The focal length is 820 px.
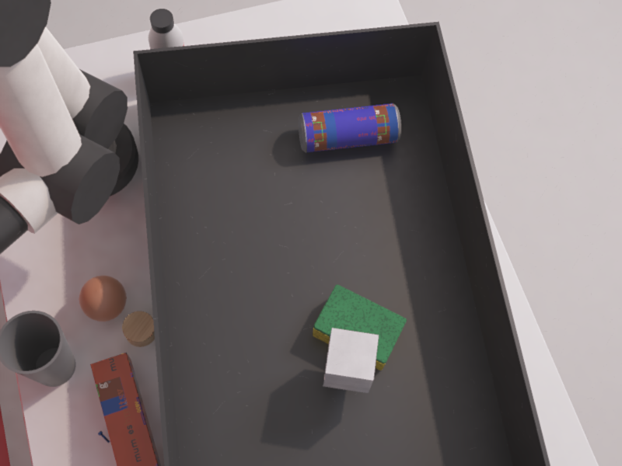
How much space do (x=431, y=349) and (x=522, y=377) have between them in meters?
0.147

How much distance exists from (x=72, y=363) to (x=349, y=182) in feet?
1.400

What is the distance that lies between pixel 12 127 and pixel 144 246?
28.9 centimetres

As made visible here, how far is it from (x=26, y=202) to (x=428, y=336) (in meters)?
0.505

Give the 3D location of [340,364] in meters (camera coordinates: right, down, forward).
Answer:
(0.033, 0.148, 0.922)

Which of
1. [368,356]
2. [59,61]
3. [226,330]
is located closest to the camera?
[59,61]

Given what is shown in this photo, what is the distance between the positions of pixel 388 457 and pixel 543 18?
4.671 feet

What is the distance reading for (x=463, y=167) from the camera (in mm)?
1037

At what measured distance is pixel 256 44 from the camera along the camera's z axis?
41.90 inches

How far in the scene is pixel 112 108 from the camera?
3.197ft

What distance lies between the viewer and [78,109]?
0.934 meters

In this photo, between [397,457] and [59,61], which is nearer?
[59,61]

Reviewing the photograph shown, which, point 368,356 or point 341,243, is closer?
point 368,356

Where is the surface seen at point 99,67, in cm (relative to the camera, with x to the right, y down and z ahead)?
(-30.3, -23.7, 117.5)

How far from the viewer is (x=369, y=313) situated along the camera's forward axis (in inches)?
39.55

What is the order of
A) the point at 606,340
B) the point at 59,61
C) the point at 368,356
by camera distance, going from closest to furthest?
the point at 59,61 → the point at 368,356 → the point at 606,340

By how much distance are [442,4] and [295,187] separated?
112.5 centimetres

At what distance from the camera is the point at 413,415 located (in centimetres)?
99.7

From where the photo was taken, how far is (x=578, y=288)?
176.9 cm

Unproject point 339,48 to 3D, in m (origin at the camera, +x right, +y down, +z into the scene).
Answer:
(0.038, -0.247, 1.099)

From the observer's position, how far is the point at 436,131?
1144mm

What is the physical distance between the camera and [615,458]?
1.631 metres
